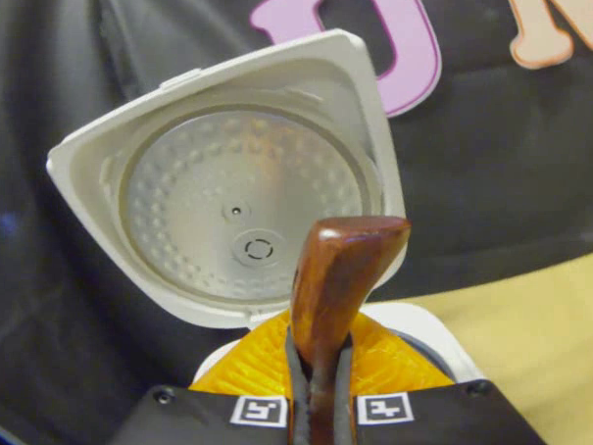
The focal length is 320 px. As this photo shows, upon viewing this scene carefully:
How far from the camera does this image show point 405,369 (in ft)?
0.30

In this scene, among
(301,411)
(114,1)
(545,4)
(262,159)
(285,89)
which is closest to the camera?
(301,411)

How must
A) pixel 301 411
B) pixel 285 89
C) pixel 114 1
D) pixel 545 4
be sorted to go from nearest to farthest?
pixel 301 411, pixel 285 89, pixel 545 4, pixel 114 1

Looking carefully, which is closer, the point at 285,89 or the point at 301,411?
the point at 301,411

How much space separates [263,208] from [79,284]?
40.6 cm

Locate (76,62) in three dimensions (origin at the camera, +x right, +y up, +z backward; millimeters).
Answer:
(-409, 303, -393)

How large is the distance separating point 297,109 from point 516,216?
0.48 metres

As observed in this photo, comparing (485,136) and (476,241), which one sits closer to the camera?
(485,136)

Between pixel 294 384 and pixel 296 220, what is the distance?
4.94 inches

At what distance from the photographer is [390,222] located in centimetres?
8.7

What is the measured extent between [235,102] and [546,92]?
1.514ft

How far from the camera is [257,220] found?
195mm

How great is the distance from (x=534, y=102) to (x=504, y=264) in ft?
1.12

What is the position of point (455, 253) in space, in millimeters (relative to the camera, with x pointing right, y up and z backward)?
(292, -74, -534)

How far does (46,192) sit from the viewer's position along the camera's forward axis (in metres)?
0.37

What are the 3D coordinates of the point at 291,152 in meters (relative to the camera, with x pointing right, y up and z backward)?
(-0.003, 0.043, -0.169)

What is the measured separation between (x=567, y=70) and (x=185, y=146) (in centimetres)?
52.1

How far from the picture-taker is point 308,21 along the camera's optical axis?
0.39 meters

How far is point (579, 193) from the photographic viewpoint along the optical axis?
38.1cm

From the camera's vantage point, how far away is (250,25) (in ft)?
1.41

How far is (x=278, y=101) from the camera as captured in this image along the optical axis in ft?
0.49

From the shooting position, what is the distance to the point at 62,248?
0.39 metres

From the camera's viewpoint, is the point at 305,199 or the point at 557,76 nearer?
the point at 305,199
